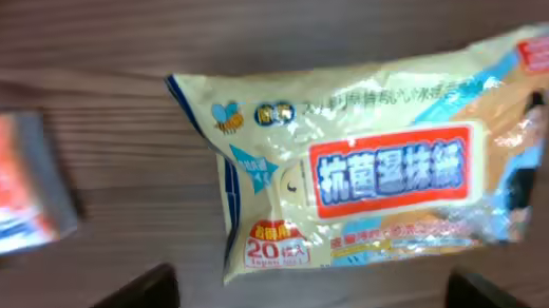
* **the small orange packet seen at [13, 186] distance from viewpoint:** 7.1 inches
* **required lateral move for the small orange packet seen at [13, 186]:** left
